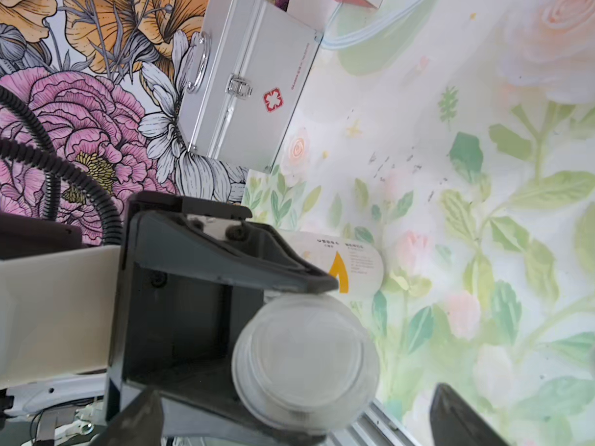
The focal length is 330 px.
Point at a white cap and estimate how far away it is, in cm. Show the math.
Pixel: (305, 359)
Opposite edges: (232, 362), (378, 365)
Apparent size = √((378 - 232)² + (365 - 362)²) = 146 px
Physical size ≈ 4.4 cm
Distance from the camera = focal length × physical size / apparent size = 330 × 4.4 / 146 = 9.9 cm
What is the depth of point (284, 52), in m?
0.548
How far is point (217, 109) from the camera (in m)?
0.547
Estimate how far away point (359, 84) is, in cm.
47.1
